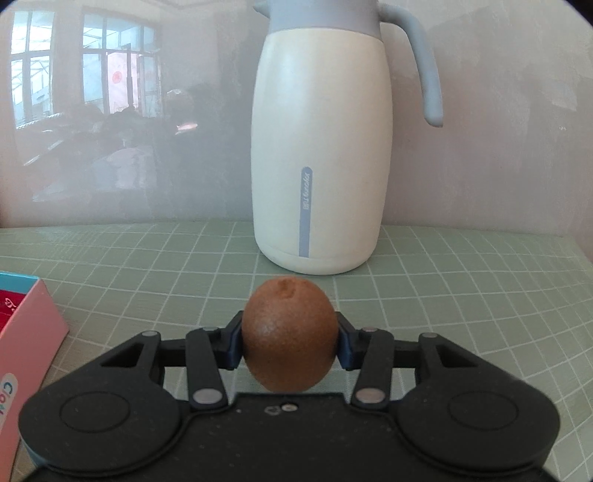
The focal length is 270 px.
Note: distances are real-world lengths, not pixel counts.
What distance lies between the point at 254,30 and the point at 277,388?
33.7 centimetres

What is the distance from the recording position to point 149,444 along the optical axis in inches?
1.46

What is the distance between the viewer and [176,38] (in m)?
0.24

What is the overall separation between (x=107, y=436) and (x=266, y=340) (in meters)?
0.07

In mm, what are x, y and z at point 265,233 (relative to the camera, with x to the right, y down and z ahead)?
(-22, -17, 252)

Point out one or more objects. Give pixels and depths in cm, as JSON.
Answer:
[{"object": "jug", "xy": [322, 148], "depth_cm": 19.1}, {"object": "kiwi", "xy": [289, 339], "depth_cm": 9.5}]

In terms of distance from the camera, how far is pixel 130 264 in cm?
26.1

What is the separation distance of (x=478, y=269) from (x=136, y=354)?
315mm

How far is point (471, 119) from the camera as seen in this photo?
269 mm

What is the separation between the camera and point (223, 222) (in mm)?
337

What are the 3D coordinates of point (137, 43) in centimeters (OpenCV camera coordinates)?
(-19.5, -26.6, 23.6)

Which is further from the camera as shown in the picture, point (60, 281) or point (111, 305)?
point (60, 281)

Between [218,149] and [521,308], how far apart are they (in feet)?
1.27

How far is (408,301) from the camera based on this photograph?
219 millimetres

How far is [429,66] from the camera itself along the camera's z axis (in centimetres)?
16.3

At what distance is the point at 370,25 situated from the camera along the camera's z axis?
0.15m

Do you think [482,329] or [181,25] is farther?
[181,25]

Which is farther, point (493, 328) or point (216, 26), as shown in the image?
point (216, 26)
